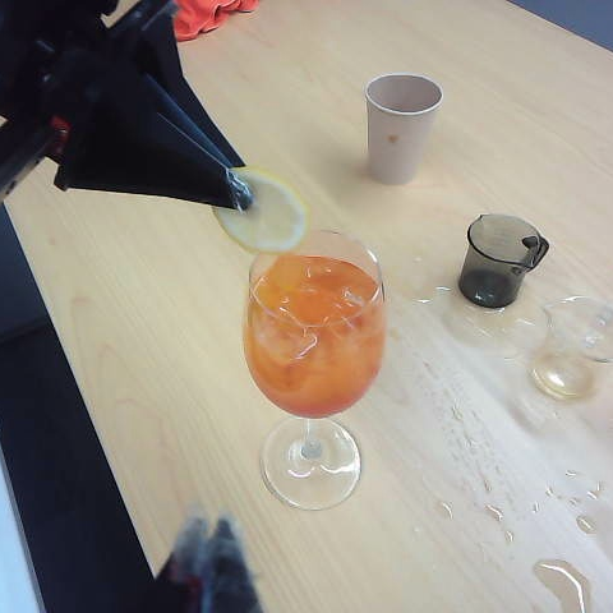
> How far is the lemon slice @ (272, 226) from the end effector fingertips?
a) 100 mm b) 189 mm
b) 189 mm
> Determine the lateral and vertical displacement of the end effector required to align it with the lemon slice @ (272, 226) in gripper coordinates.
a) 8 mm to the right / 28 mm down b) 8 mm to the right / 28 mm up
a) 8 mm to the right / 28 mm down
